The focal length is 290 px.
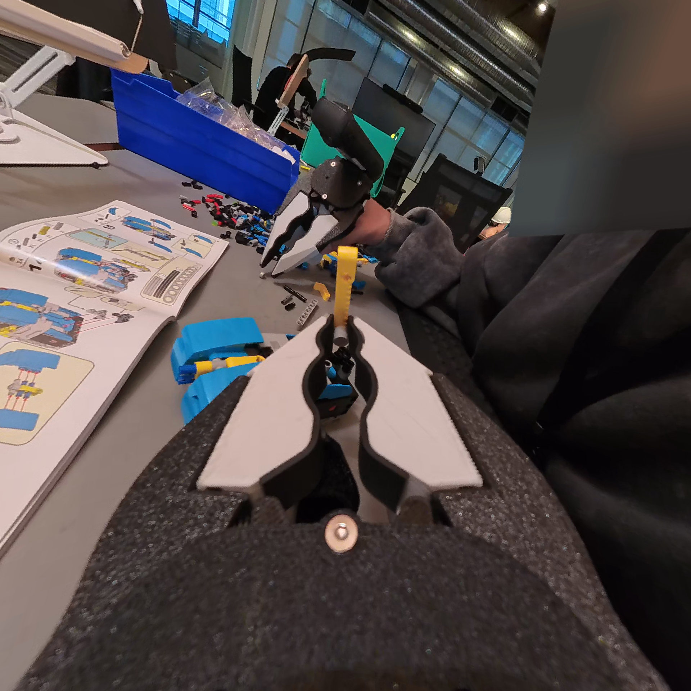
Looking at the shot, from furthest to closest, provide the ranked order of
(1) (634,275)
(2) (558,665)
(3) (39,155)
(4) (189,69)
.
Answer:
1. (4) (189,69)
2. (3) (39,155)
3. (1) (634,275)
4. (2) (558,665)

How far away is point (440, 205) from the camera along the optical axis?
1.48 m

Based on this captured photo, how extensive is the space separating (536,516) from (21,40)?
552.6cm

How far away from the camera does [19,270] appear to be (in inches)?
7.52

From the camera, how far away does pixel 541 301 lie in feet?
0.96

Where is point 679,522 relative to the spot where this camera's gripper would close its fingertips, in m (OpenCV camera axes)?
(0.194, 0.117, 0.015)

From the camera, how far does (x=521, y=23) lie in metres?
3.87

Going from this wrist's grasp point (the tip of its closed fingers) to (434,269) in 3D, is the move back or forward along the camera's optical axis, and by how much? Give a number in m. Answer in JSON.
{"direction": "forward", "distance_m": 0.271}

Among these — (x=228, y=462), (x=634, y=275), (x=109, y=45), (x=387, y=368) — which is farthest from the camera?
(x=109, y=45)

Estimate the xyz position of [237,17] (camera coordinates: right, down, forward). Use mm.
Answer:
(-1817, -5536, 4887)

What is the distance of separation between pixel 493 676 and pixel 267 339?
185 millimetres

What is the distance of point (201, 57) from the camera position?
4.95m

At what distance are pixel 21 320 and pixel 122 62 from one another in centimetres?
39.4

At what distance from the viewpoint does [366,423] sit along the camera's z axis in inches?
3.06

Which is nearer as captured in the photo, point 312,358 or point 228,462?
point 228,462

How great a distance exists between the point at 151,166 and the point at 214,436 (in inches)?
23.06

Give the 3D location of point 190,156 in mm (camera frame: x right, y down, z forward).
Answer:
(-264, -323, 494)

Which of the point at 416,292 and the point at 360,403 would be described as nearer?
the point at 360,403

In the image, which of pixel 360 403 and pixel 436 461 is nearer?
pixel 436 461

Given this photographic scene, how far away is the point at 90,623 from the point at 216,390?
0.366ft

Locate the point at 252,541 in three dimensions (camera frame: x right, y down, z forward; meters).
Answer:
(-0.016, 0.034, 0.050)

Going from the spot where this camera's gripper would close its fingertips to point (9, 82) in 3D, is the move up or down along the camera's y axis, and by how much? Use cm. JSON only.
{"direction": "up", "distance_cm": 30.2}

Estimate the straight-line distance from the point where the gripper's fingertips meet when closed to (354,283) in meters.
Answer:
0.33

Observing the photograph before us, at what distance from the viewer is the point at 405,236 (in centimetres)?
40.7

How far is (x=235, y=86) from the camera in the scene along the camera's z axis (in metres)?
2.57

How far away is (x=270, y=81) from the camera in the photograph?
7.375ft

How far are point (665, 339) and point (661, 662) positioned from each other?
19.2cm
